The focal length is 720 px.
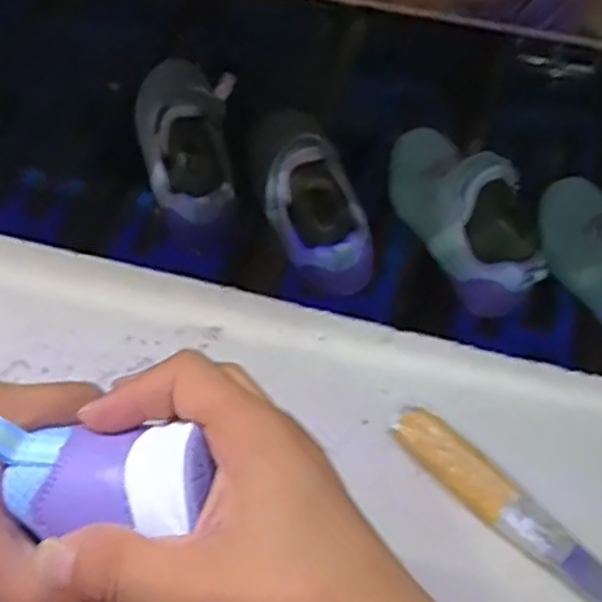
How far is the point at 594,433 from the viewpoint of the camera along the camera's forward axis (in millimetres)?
443

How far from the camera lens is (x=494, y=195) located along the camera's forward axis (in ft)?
1.751

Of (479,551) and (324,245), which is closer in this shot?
(479,551)

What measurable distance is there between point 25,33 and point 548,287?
66.2cm

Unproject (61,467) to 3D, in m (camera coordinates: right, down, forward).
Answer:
(-0.085, 0.060, 0.256)

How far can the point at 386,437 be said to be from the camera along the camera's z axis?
0.443 metres

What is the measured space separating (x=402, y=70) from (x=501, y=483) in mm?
413

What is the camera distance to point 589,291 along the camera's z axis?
1.821 ft

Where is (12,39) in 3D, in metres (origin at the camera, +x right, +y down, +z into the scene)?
(-0.332, -0.299, 0.875)

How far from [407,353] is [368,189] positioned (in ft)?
0.893

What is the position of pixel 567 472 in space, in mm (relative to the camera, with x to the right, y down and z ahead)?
(164, 106, 435)

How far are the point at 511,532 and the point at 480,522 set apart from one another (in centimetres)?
1.9

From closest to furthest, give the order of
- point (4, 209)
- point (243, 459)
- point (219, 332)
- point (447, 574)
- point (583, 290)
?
point (243, 459) < point (447, 574) < point (219, 332) < point (583, 290) < point (4, 209)

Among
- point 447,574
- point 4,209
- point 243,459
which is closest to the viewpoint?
point 243,459

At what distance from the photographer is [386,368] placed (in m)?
0.468

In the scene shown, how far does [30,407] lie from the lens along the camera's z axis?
0.905 ft

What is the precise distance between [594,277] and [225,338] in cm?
28.4

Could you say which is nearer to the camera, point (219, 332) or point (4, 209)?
point (219, 332)

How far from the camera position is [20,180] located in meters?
0.632

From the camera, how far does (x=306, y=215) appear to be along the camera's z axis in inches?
21.69

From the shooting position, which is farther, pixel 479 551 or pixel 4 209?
pixel 4 209

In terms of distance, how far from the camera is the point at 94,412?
262mm

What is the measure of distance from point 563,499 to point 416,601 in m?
0.243
